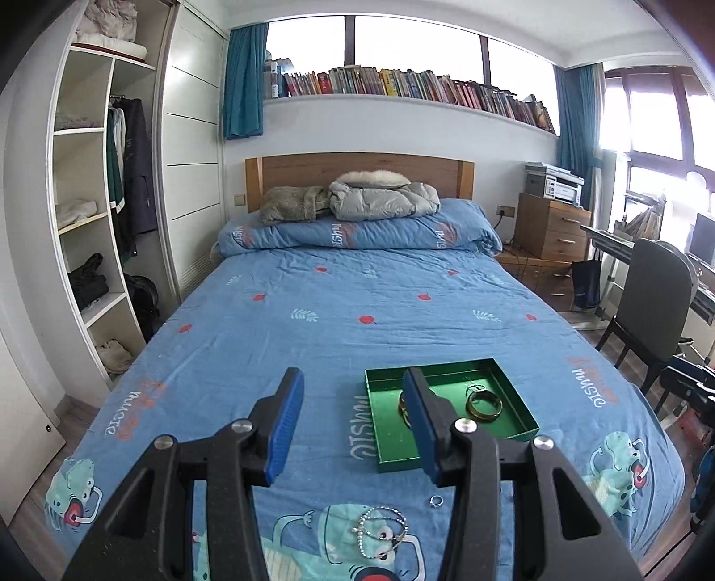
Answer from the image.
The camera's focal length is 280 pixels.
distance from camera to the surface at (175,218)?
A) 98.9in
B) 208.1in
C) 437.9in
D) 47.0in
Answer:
D)
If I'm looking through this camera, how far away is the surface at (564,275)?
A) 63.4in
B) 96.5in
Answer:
A)
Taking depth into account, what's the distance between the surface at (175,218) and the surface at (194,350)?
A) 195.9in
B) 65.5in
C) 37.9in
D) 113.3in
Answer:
C)
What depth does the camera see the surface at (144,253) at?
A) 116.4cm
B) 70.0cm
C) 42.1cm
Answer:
A)
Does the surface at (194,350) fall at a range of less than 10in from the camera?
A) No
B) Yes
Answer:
A)
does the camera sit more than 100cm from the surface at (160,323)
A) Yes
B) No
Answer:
A)
